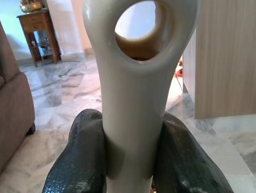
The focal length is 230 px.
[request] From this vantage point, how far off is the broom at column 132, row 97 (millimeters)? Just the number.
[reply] 66
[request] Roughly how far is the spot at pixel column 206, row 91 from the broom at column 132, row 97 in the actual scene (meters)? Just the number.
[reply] 1.318
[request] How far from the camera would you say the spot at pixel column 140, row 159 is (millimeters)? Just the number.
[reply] 80
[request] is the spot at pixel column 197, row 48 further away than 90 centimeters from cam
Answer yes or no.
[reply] Yes.
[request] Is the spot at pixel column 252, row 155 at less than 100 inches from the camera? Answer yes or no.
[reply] Yes.
